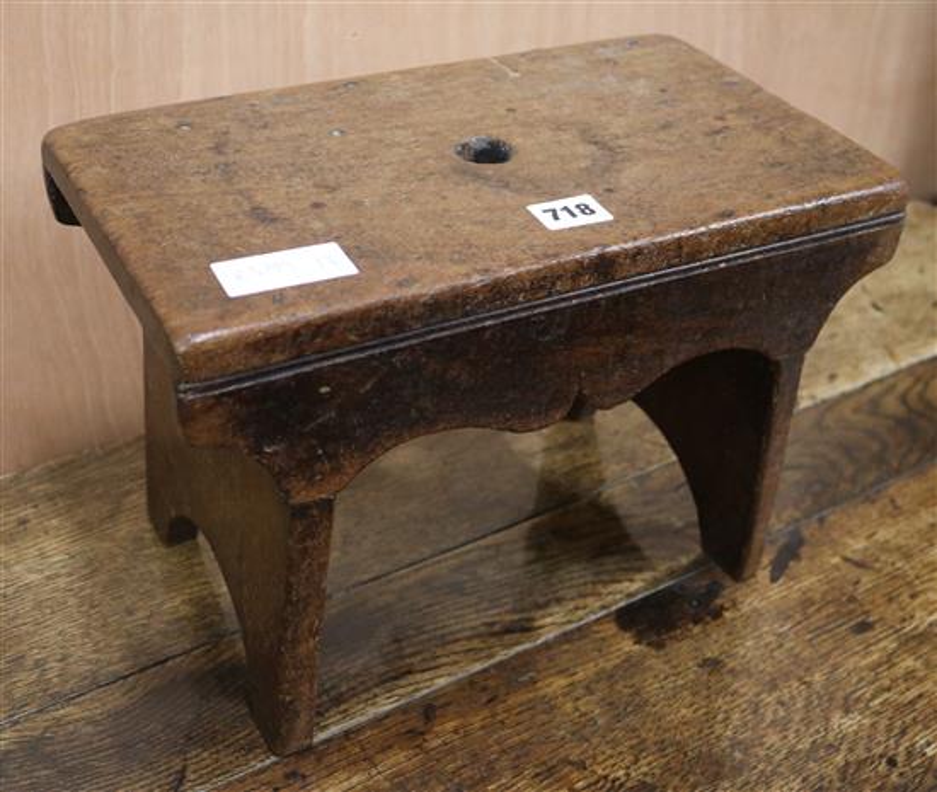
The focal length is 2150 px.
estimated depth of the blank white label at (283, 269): 87.3 cm
